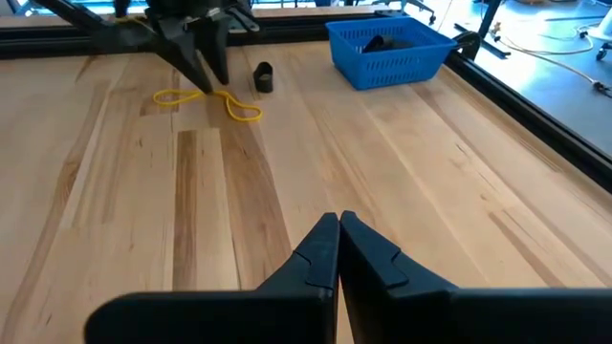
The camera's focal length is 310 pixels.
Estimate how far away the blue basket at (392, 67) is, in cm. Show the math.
Real size ≈ 16.3 cm
Opposite edges: (332, 56), (452, 47)
Size in pixels = √((452 − 332)² + (56 − 47)²) = 120 px
Depth = focal length × real size / size in pixels = 310 × 16.3 / 120 = 42.1 cm
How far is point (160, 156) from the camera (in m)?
0.311
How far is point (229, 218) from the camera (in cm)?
26.0
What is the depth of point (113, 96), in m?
0.384
